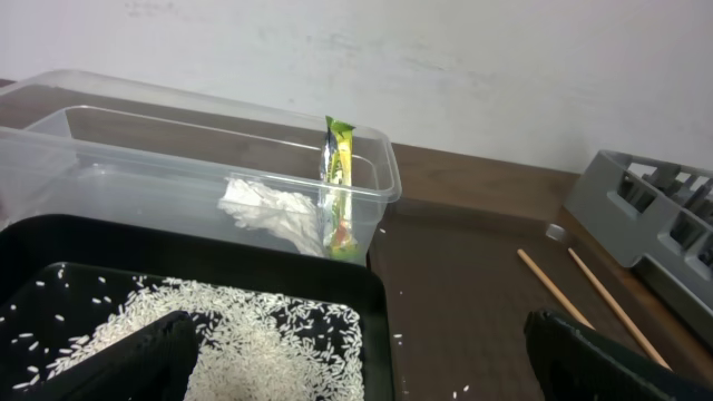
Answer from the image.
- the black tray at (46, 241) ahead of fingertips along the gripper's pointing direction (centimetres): 15
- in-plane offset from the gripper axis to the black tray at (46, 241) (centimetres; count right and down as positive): -23, 7
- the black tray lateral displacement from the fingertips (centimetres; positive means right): -23
